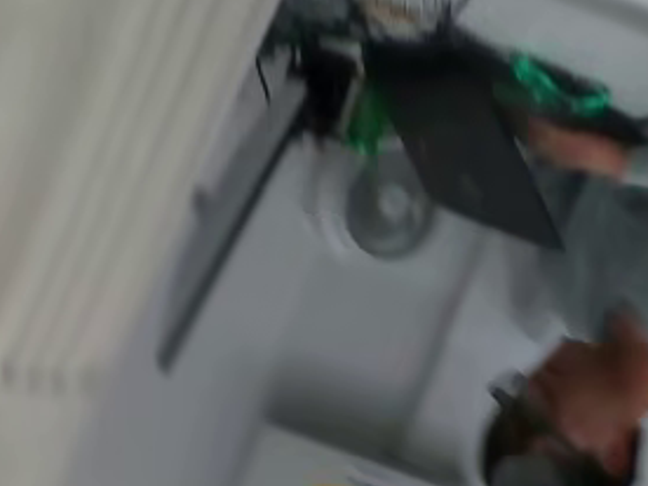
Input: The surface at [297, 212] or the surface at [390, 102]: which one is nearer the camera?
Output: the surface at [390, 102]
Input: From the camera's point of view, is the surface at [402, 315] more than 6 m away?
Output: no
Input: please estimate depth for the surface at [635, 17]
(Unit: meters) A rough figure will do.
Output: 1.2 m
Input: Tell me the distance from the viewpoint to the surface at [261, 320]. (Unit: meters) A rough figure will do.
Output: 2.7 m
